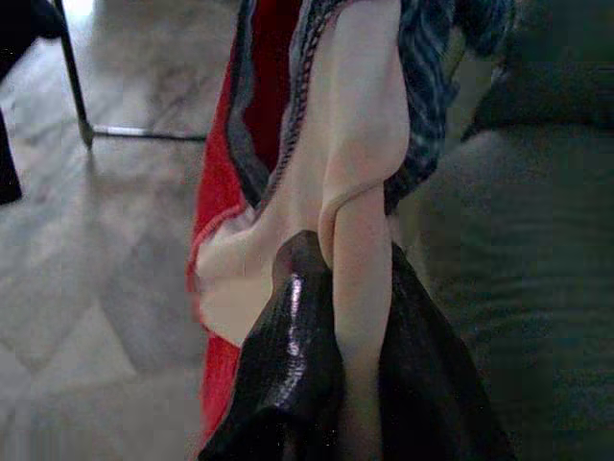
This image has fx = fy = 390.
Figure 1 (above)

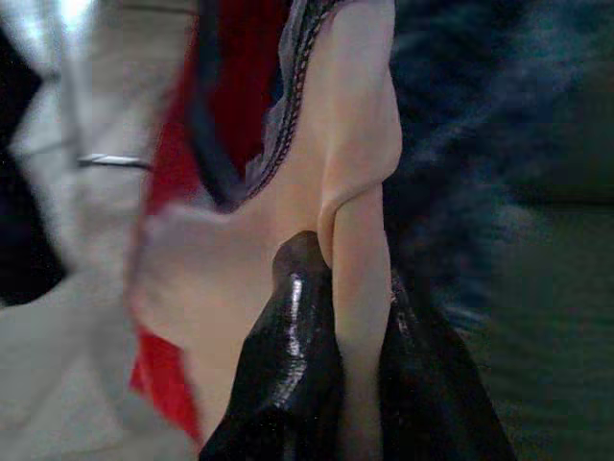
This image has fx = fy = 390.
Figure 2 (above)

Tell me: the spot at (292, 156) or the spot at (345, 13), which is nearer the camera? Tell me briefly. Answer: The spot at (345, 13) is nearer the lens.
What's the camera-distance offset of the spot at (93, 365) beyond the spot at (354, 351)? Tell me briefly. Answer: by 53 centimeters
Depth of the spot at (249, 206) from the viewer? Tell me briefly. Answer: 12 centimeters, roughly.
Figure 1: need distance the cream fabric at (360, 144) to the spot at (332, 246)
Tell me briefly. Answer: ~2 centimeters
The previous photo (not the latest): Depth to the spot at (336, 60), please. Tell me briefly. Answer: It's roughly 8 centimeters from the lens.
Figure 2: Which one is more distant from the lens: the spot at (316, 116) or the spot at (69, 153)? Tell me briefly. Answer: I think the spot at (69, 153).
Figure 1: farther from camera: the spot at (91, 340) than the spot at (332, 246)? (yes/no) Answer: yes
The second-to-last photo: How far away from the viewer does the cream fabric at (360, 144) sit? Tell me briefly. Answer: Roughly 7 centimeters from the viewpoint.
